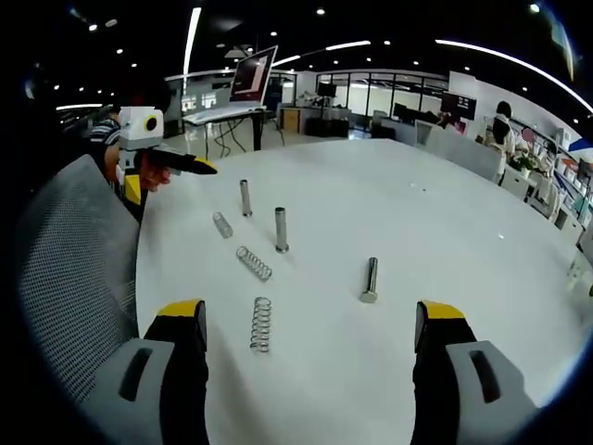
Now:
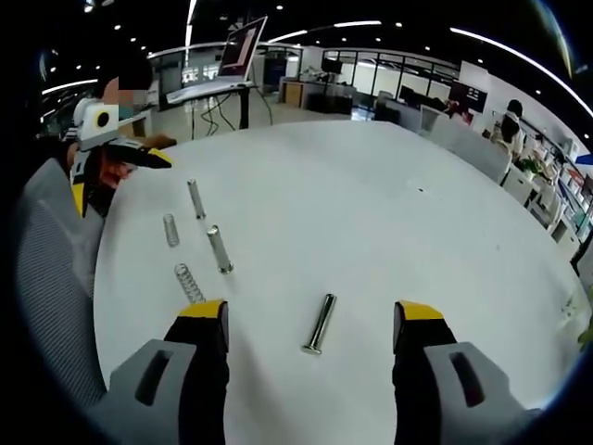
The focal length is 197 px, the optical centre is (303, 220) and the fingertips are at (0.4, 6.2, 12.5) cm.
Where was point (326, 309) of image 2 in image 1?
[371, 267]
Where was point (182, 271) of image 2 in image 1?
[244, 253]
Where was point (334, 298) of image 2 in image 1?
[375, 260]
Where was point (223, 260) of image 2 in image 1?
[283, 240]
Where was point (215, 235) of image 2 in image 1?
[283, 214]
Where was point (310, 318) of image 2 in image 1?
[361, 275]
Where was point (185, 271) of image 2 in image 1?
[246, 252]
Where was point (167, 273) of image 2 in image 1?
[224, 259]
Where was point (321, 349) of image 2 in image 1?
[376, 292]
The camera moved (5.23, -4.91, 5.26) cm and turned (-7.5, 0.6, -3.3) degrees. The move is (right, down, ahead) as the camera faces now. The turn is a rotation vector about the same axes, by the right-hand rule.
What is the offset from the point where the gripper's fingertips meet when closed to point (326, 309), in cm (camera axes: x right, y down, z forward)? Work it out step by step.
Match in image 1: (371, 267)
Lens distortion: small
Corrected for the turn = (371, 267) rotated by (7.5, -0.6, 3.3) degrees = (365, 244)
Disparity in y = 244 - 309 = -65 px
Pixels from centre = 244 - 220 = 24 px
Depth = (focal length · move down - pixels from centre · move ahead) / disparity = (197 · (-4.91) - 24 · 5.26) / (-65) = (-967.27 - 126.24) / (-65) = -1093.51 / (-65) = 16.8 cm
Right of the camera ≈ 2.1 cm
Down from the camera ≈ 8.2 cm
From the fingertips = (right, down, depth) - fingertips = (2.1, 8.2, 16.8) - (0.4, 6.2, 12.5) = (1.7, 2.0, 4.3) cm
Between the fingers? no
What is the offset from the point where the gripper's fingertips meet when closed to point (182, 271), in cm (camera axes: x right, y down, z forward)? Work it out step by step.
Match in image 1: (244, 253)
Lens distortion: too large to triangulate
Estimated depth ≈ 18.3 cm
Right of the camera ≈ -13.4 cm
Down from the camera ≈ 5.7 cm
From the fingertips = (right, down, depth) - fingertips = (-13.4, 5.7, 18.3) - (0.4, 6.2, 12.5) = (-13.8, -0.5, 5.8) cm
Between the fingers? no
